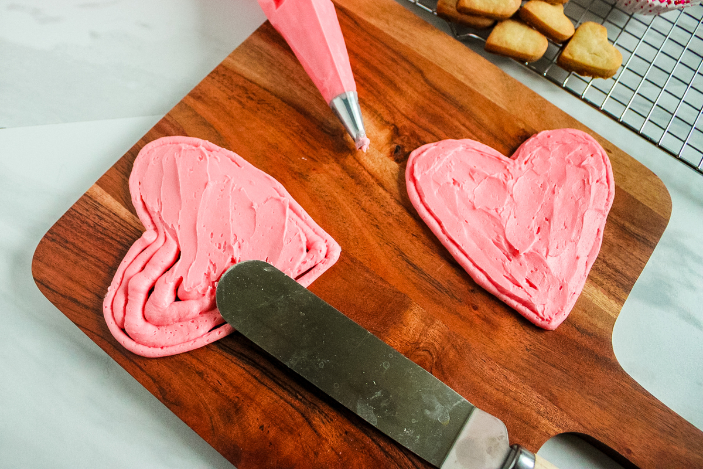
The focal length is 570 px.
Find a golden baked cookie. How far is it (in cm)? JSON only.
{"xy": [590, 53], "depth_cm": 32.2}
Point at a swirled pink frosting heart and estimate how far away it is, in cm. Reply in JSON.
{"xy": [201, 244], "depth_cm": 27.7}
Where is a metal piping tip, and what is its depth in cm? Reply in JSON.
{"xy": [351, 117], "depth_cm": 29.6}
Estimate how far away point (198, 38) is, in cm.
35.7
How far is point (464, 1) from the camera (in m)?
0.320
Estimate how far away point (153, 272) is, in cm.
27.2
